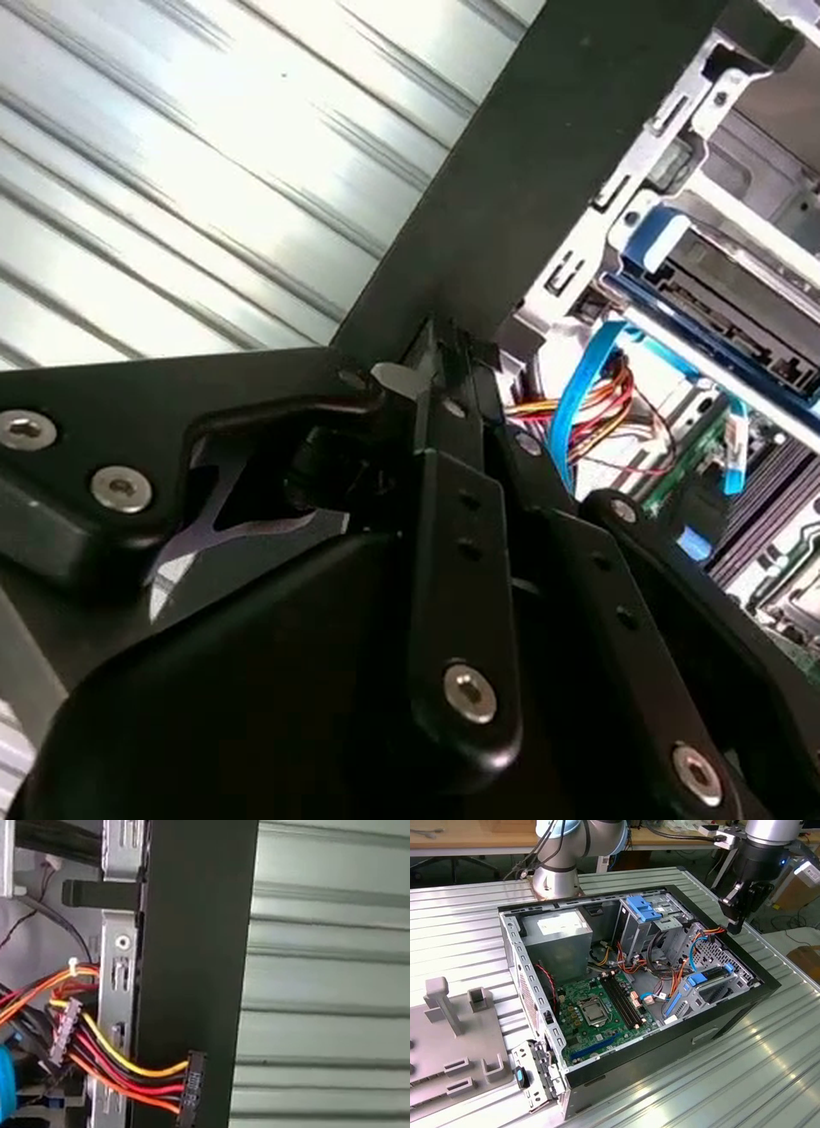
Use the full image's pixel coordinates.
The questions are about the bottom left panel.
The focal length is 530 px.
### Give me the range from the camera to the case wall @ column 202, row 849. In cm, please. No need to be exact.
17 centimetres, roughly.

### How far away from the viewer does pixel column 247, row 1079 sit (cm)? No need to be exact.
It's about 38 centimetres away.

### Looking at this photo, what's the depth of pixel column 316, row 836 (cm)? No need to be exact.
Its depth is about 36 centimetres.

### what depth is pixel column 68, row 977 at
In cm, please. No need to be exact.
Maybe 26 centimetres.

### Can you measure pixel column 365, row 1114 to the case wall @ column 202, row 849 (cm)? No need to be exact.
About 30 centimetres.

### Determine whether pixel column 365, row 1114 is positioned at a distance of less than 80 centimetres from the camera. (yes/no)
Yes.

